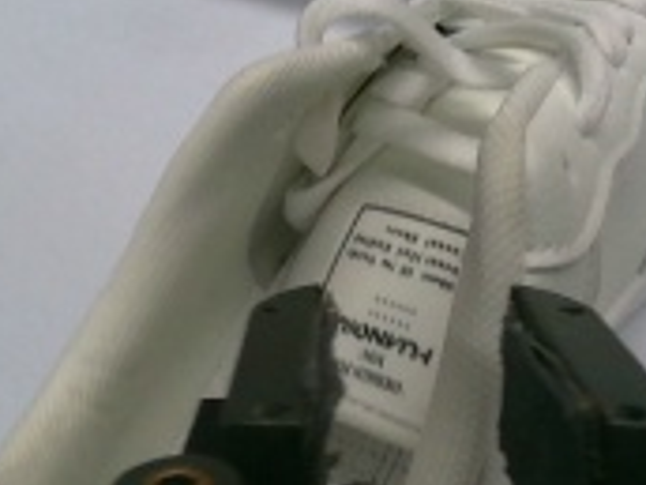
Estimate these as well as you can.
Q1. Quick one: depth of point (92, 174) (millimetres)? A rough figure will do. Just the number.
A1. 289

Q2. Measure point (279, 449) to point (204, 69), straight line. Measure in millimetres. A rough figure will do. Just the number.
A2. 257

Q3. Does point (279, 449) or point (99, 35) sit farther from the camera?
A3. point (99, 35)

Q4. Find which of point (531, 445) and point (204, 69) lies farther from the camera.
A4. point (204, 69)

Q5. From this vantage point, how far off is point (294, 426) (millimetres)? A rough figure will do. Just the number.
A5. 75

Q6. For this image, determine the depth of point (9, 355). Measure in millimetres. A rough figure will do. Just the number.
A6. 247

